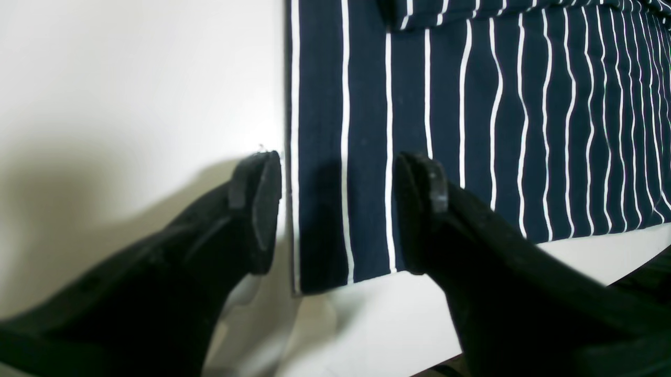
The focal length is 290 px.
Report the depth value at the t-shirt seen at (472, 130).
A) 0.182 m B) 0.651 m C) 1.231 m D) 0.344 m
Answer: A
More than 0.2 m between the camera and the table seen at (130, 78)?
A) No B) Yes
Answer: A
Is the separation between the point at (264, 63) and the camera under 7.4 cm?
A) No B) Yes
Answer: A
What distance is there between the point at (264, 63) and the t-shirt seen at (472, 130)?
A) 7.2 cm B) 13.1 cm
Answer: B
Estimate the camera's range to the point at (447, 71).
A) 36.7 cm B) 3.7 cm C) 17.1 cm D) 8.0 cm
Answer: C
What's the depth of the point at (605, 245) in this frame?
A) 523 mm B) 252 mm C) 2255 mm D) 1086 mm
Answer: B
